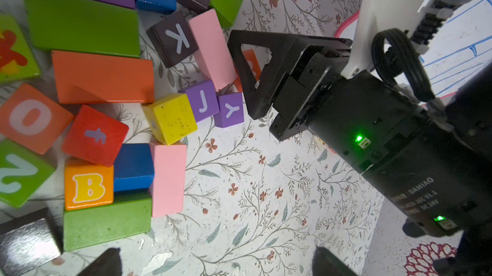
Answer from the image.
If the camera were pointing due south, would the green bar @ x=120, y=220 be west or east of the long pink block @ x=212, y=56? east
Is it accurate to tell a viewer of this photo that the long pink block @ x=212, y=56 sits on the left side of the green bar? no
If the photo were read like a map with north at the top, which of the green bar or the yellow block @ x=168, y=113 would be further north? the yellow block
